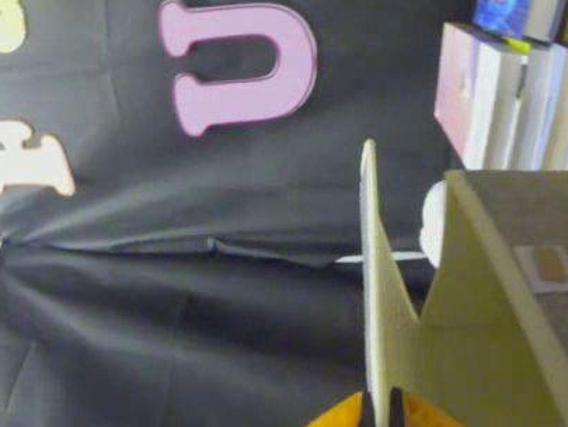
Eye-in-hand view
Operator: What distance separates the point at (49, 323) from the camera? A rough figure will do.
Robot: 0.92 m
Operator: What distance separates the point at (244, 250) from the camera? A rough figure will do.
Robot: 1.12 m
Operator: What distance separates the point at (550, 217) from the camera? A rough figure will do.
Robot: 0.25 m
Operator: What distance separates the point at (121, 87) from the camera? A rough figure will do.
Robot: 0.92 m
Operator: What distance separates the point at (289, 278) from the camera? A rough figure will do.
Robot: 1.04 m
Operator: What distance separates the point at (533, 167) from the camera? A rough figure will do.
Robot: 0.45 m
